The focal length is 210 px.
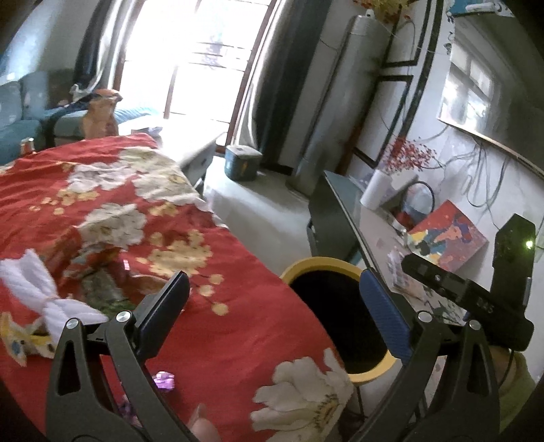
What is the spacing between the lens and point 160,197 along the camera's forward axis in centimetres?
31.1

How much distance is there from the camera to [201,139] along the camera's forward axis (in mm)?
1162

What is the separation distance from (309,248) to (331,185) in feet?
1.38

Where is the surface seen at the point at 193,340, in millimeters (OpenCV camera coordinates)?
(-74, 118, 165)

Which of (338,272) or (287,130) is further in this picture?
(287,130)

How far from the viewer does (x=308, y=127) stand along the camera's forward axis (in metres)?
1.88

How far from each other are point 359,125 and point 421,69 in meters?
0.82

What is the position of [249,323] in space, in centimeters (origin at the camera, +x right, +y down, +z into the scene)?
(-2.4, 11.1, 19.9)

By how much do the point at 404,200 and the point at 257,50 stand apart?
192.9 centimetres

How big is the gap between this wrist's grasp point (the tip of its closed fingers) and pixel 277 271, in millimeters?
972

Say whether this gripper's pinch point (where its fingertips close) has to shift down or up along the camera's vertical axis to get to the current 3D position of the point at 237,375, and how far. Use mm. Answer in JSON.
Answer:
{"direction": "down", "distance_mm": 107}

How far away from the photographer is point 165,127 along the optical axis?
1183 millimetres

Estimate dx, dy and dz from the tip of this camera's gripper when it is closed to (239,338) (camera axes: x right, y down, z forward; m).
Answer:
(-0.032, 0.086, 0.050)

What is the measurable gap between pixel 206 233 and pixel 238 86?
7.005 feet

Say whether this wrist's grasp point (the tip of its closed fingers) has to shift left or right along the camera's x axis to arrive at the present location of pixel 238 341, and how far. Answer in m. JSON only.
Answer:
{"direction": "left", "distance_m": 0.032}

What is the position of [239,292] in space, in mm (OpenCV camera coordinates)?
(-37, 88, 230)

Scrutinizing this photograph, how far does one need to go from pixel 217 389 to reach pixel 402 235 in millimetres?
940

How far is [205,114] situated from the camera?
6.742ft

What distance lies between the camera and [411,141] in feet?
2.72

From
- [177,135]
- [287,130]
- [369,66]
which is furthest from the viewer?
[287,130]

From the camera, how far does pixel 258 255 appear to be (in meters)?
1.12

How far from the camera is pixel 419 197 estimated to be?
2.898ft

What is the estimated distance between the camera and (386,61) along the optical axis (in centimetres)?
129.1

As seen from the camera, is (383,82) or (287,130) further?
(287,130)

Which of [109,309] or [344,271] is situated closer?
[109,309]

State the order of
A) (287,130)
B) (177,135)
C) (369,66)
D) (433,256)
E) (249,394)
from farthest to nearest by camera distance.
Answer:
1. (287,130)
2. (369,66)
3. (177,135)
4. (433,256)
5. (249,394)

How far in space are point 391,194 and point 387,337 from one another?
1.13m
